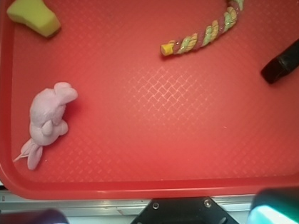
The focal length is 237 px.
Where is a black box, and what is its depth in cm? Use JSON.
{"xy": [289, 58], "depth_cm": 25.3}
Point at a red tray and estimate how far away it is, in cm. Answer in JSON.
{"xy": [163, 179], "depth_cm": 27.7}
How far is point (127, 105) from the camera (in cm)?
28.1
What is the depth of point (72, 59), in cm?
28.3
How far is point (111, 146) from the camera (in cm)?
27.8
